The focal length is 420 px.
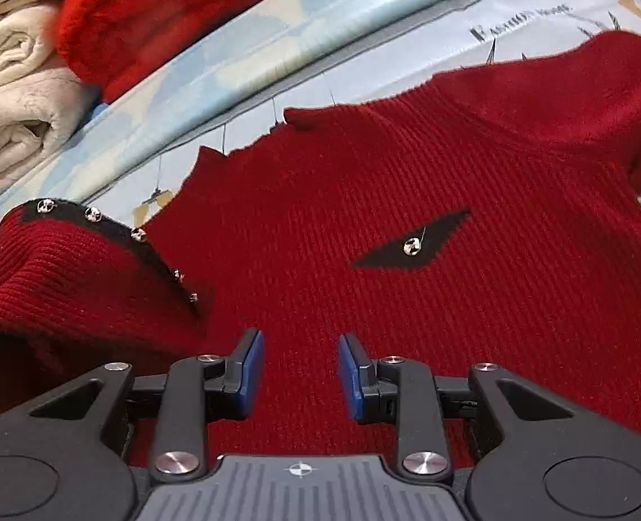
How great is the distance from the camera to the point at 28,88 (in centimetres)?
64.4

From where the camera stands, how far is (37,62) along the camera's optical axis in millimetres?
648

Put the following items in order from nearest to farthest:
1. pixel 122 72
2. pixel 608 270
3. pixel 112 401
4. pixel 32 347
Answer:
pixel 112 401
pixel 32 347
pixel 608 270
pixel 122 72

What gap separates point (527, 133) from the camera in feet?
0.92

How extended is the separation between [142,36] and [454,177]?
0.65 metres

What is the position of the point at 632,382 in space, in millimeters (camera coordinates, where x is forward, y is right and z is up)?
(170, 164, -65)

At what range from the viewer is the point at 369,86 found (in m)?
0.41

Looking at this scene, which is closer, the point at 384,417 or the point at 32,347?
the point at 384,417

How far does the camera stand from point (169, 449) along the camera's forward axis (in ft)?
0.20

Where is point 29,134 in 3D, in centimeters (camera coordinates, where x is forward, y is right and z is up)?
(70.9, -61.2, 26.0)

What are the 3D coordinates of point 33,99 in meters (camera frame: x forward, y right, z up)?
(0.638, -0.555, 0.308)

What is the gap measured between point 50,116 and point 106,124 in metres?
0.12

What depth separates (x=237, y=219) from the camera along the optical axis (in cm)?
37.2

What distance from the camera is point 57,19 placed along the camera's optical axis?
63.9 centimetres

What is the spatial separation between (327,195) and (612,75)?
259 mm

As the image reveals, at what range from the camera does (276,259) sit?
0.33 metres

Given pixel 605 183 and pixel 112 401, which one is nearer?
pixel 112 401

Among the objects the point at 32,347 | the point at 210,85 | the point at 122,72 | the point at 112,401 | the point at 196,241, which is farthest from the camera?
the point at 122,72

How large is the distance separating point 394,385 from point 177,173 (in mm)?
451

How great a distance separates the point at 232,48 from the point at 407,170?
430 millimetres

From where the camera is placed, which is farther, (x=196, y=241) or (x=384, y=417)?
(x=196, y=241)

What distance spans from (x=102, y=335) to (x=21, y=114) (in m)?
0.74

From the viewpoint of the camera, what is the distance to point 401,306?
10.42 inches
